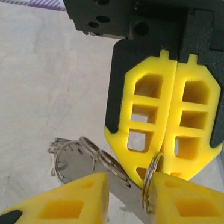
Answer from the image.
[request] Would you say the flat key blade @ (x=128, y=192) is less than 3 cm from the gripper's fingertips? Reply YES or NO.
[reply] YES
